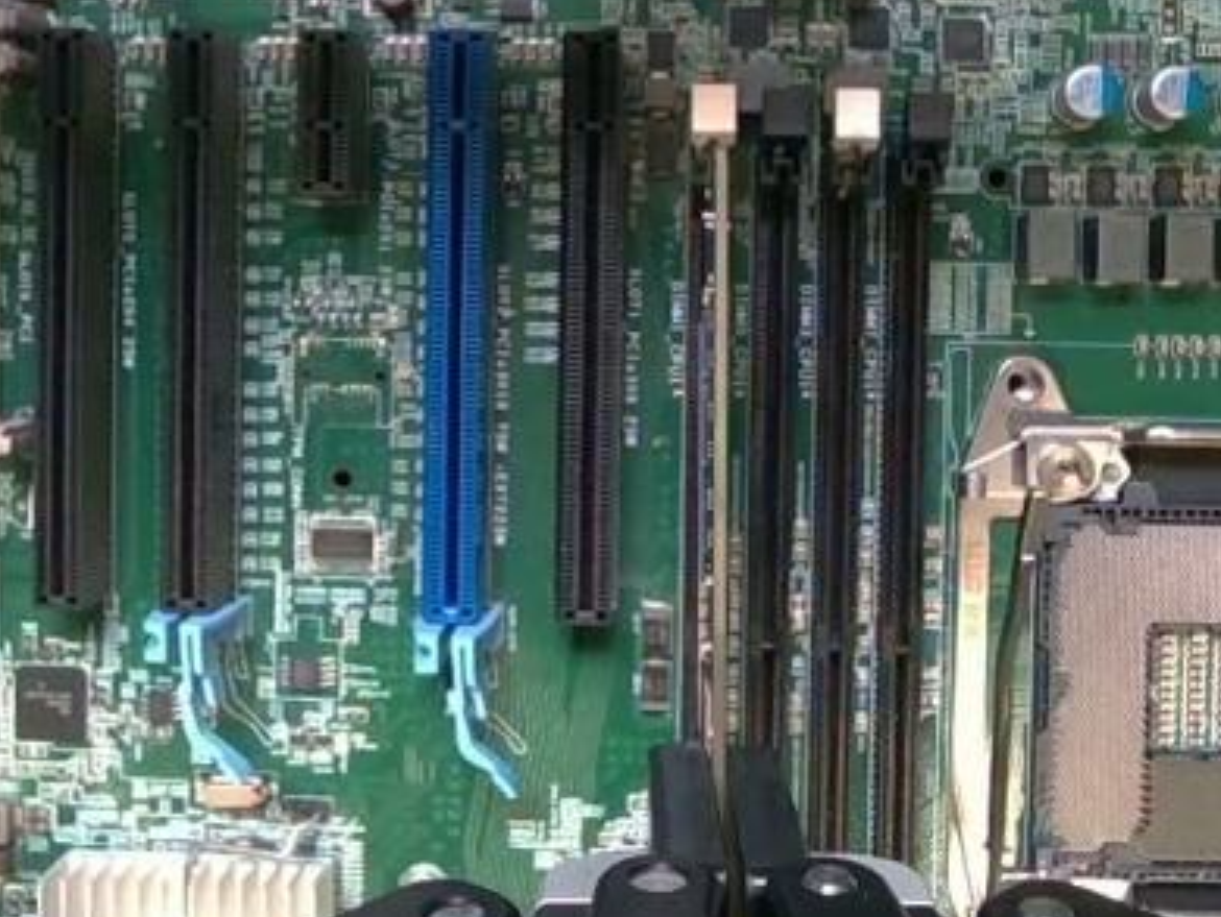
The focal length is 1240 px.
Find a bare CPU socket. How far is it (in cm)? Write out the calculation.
Position in the image: (1200, 686)
Edge pixels: (1195, 874), (1206, 511)
Size in the image = sqrt((1206 - 1195)^2 + (874 - 511)^2) = 363 px
Physical size: about 5.7 cm
Depth = focal length * physical size / size in the image = 1240 * 5.7 / 363 = 19.5 cm
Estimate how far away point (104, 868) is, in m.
0.19
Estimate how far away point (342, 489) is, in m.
0.20
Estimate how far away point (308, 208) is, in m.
0.20
